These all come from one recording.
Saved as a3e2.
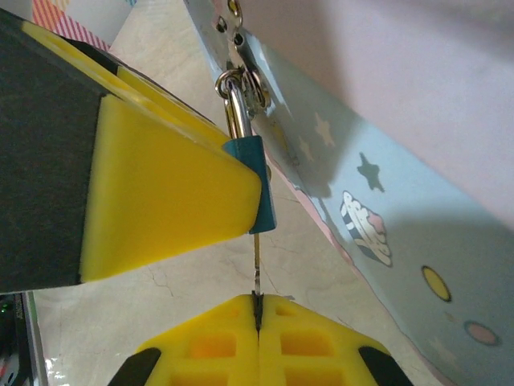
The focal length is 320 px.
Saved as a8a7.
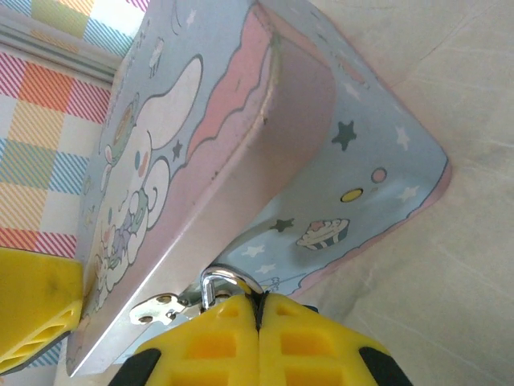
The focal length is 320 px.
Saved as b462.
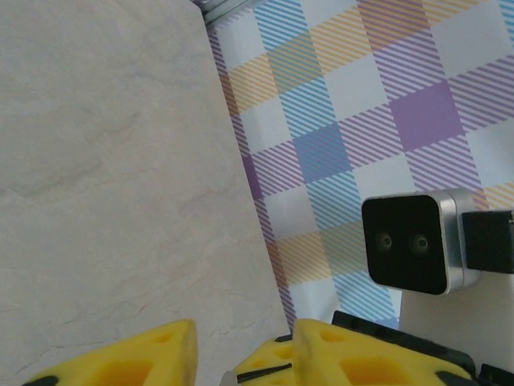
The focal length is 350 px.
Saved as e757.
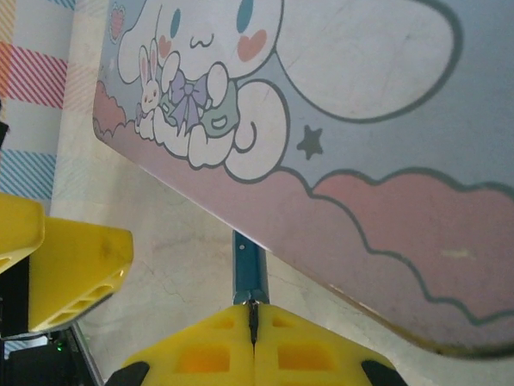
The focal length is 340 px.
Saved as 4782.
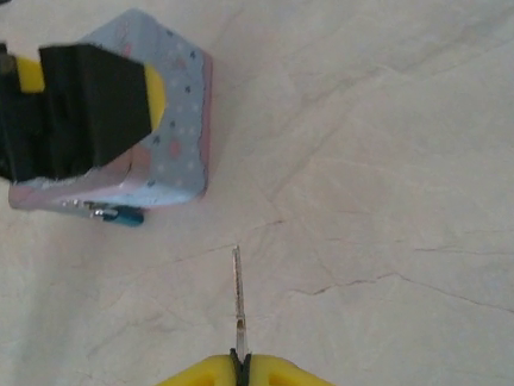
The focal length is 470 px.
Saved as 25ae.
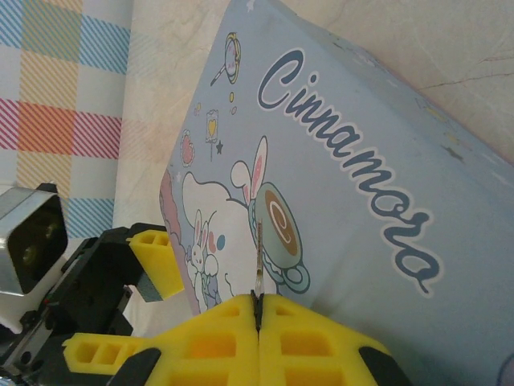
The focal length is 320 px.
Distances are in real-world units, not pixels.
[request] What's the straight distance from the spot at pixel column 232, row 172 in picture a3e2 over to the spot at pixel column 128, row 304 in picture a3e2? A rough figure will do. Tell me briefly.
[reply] Roughly 22 centimetres in a straight line.
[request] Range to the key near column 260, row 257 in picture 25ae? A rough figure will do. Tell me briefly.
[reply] Somewhere near 10 centimetres.
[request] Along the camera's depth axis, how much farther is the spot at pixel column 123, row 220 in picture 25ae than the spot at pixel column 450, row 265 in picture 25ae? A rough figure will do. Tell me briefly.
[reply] by 50 centimetres
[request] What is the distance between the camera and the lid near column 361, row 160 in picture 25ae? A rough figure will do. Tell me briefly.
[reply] Close to 8 centimetres.
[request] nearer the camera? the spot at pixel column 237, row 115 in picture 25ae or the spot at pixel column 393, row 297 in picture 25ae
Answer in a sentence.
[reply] It looks like the spot at pixel column 393, row 297 in picture 25ae is nearer.
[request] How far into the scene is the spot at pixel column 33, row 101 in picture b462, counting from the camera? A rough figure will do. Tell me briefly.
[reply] Roughly 30 centimetres.
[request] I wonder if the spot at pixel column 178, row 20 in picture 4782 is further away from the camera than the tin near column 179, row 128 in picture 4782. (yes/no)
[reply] yes
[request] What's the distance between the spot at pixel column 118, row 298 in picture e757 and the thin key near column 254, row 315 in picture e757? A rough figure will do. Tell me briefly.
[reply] roughly 28 centimetres
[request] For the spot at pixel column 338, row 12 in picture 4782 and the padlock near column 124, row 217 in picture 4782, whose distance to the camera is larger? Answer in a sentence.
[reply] My answer is the padlock near column 124, row 217 in picture 4782.
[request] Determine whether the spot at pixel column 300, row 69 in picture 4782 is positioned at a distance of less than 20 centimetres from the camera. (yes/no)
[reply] no
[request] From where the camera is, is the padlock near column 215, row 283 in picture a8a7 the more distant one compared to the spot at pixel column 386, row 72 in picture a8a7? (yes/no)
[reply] no
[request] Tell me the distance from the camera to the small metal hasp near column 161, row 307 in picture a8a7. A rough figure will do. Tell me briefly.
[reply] 10 centimetres or so.
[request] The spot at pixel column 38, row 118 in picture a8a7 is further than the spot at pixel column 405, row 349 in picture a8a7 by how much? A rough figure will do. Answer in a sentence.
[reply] Depth difference is 57 centimetres.
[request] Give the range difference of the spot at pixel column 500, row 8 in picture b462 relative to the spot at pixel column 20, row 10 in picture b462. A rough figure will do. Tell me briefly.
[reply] 22 centimetres farther.
